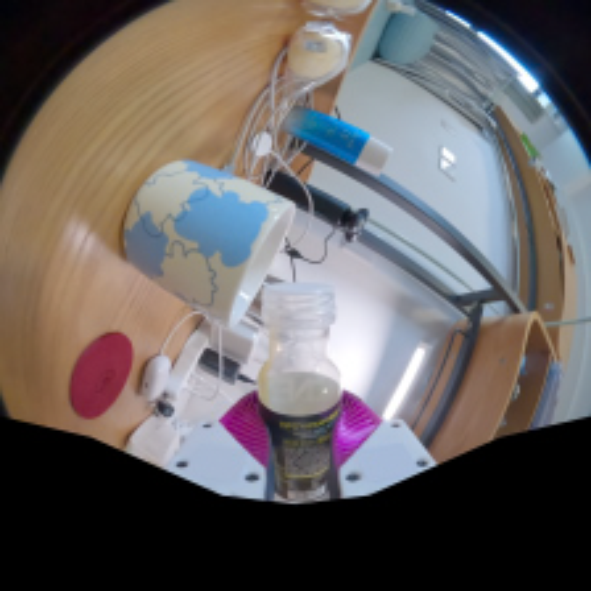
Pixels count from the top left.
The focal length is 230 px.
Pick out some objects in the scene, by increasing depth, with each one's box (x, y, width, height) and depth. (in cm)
1. blue and white lampshade: [124, 161, 172, 164]; 9.2 cm
2. white cable: [243, 79, 53, 100]; 18.1 cm
3. blue tube: [282, 106, 87, 58]; 20.8 cm
4. white cable: [245, 103, 58, 79]; 25.5 cm

